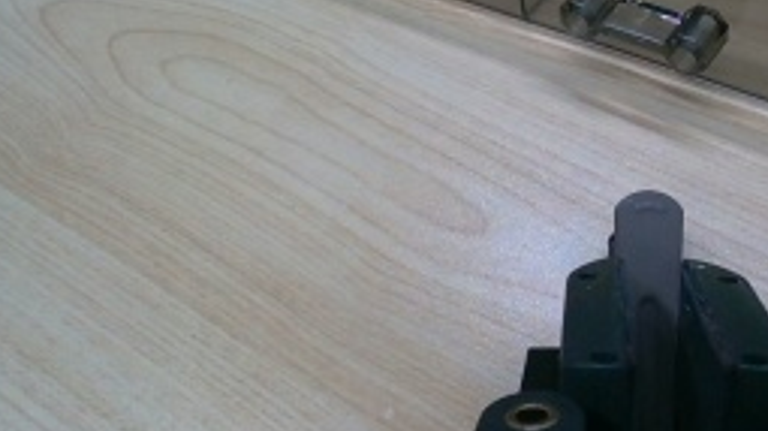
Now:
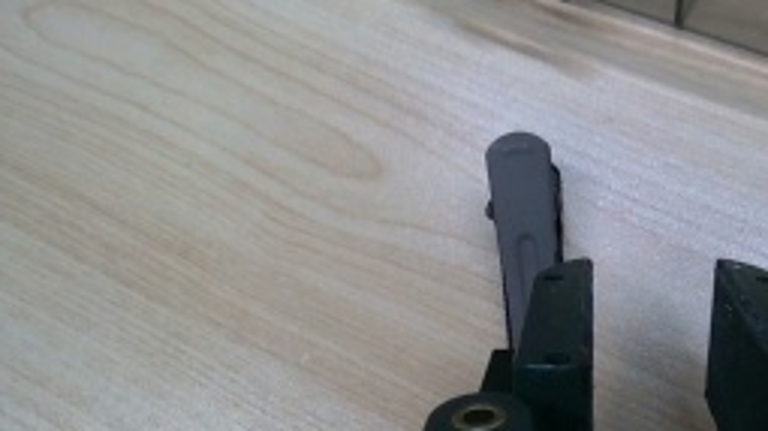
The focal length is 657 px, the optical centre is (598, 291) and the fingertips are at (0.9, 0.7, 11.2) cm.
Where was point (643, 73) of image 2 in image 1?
[763, 152]
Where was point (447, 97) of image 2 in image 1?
[560, 162]
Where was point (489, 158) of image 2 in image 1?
[617, 214]
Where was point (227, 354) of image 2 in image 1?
[306, 401]
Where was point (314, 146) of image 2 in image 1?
[421, 199]
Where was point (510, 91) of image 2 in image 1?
[625, 161]
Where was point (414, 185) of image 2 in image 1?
[519, 243]
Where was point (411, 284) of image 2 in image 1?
[510, 344]
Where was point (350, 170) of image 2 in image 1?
[456, 224]
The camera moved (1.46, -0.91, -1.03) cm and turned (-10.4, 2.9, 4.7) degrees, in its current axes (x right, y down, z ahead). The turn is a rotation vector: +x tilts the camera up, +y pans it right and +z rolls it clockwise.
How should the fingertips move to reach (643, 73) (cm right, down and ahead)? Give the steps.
In image 1: (763, 152)
Lens distortion: small
Without the rotation = (763, 152) rotated by (10.4, -2.9, -4.7) degrees = (719, 11)
Shift in x = 719 - 643 = 76 px
Pixels from centre = 719 - 598 = 121 px
Depth = (focal length × move right - pixels from centre × move ahead) / shift = (657 × 1.46 - 121 × (-1.03)) / 76 = (959.22 - (-124.63)) / 76 = 1083.85 / 76 = 14.3 cm
Right of the camera = (x - centre x) × depth / focal length = (643 - 598) × 14.3 / 657 = 1.0 cm
Down from the camera = (y - centre y) × depth / focal length = (73 - 291) × 14.3 / 657 = -4.7 cm
Offset = (right, down, depth) - fingertips = (1.0, -4.7, 14.3) - (0.9, 0.7, 11.2) = (0.1, -5.4, 3.1) cm
Between the fingers? no
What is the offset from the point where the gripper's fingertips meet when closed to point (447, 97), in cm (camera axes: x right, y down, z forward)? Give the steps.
In image 1: (560, 162)
Lens distortion: small
Without the rotation = (560, 162) rotated by (10.4, -2.9, -4.7) degrees = (507, 37)
Shift in x = 507 - 447 = 60 px
Pixels from centre = 507 - 598 = -91 px
Depth = (focal length × move right - pixels from centre × move ahead) / shift = (657 × 1.46 - (-91) × (-1.03)) / 60 = (959.22 - 93.73) / 60 = 865.49 / 60 = 14.4 cm
Right of the camera = (x - centre x) × depth / focal length = (447 - 598) × 14.4 / 657 = -3.3 cm
Down from the camera = (y - centre y) × depth / focal length = (97 - 291) × 14.4 / 657 = -4.3 cm
Offset = (right, down, depth) - fingertips = (-3.3, -4.3, 14.4) - (0.9, 0.7, 11.2) = (-4.2, -5.0, 3.2) cm
Between the fingers? no
